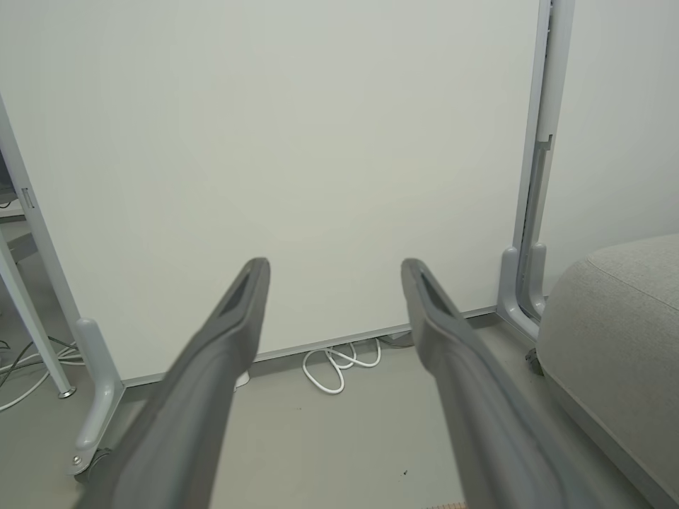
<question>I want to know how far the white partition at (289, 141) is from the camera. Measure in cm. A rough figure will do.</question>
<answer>Looks like 64 centimeters.</answer>
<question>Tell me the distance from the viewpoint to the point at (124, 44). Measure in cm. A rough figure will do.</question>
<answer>Around 53 centimeters.</answer>
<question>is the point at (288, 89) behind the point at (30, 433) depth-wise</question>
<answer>no</answer>
